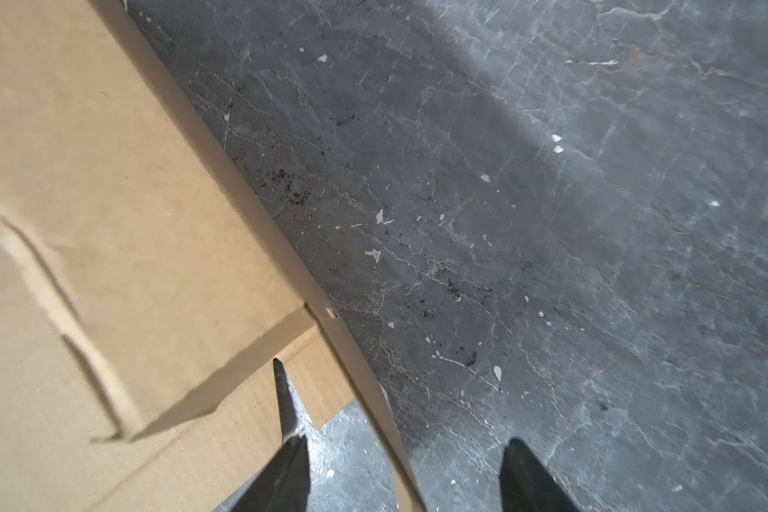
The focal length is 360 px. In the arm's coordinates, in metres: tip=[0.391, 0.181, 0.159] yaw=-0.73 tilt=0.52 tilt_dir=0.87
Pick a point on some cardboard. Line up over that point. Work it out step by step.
Cardboard: pixel (74, 170)
Going straight down, the gripper lands at: (414, 342)
Gap right in the picture ≈ -0.078 m
Gap up in the picture ≈ 0.066 m
Picture right, in the arm's axes = (cos(yaw), sin(yaw)) = (cos(-0.73), sin(-0.73)) = (0.745, -0.667)
Picture up, in the arm's axes = (-sin(yaw), cos(yaw)) = (0.667, 0.745)
Move = gap right * picture right + gap up * picture up = -0.078 * (0.745, -0.667) + 0.066 * (0.667, 0.745) = (-0.014, 0.101) m
New position = tip + move = (0.391, 0.181) + (-0.014, 0.101) = (0.377, 0.282) m
Distance to move = sqrt((-0.014)^2 + 0.101^2) = 0.102 m
Already lined up (within 0.02 m)? 0.102 >= 0.02, so no
